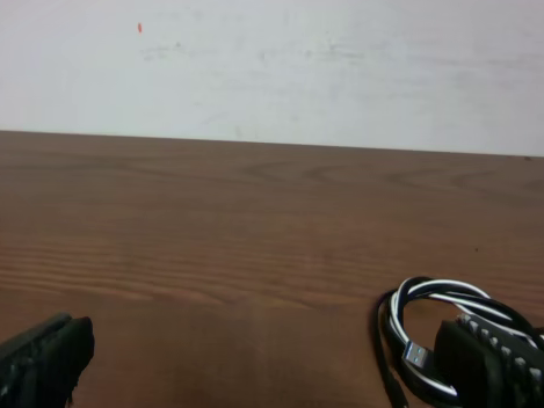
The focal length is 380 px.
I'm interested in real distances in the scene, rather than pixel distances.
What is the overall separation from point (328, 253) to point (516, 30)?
1.388 ft

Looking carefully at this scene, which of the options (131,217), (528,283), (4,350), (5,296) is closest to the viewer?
(4,350)

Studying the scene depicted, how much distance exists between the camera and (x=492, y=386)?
0.079 metres

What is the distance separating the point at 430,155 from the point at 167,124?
422mm

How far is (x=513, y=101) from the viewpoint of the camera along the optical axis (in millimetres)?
568

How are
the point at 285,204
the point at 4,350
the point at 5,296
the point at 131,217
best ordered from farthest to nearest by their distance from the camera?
the point at 285,204 → the point at 131,217 → the point at 5,296 → the point at 4,350

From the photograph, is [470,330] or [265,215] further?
[265,215]

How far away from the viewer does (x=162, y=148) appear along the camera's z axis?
1.896 ft

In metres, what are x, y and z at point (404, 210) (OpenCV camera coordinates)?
(0.160, 0.008, 0.458)

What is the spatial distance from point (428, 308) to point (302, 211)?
17.6cm

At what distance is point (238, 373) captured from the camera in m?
0.265

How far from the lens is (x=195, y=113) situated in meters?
0.588

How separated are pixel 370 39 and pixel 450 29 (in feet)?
0.357

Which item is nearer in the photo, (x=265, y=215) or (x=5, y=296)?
(x=5, y=296)

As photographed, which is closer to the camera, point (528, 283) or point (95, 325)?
point (95, 325)

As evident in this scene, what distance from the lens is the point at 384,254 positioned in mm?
387

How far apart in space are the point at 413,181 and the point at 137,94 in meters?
0.429

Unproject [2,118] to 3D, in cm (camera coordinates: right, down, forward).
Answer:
(-43.8, -13.9, 60.1)

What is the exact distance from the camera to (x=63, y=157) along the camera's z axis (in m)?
0.540

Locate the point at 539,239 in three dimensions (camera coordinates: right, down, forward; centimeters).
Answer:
(29.8, 3.9, 42.0)

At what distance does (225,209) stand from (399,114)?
0.322 m

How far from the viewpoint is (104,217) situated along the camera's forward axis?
419mm

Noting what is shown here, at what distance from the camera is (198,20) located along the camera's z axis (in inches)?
20.45
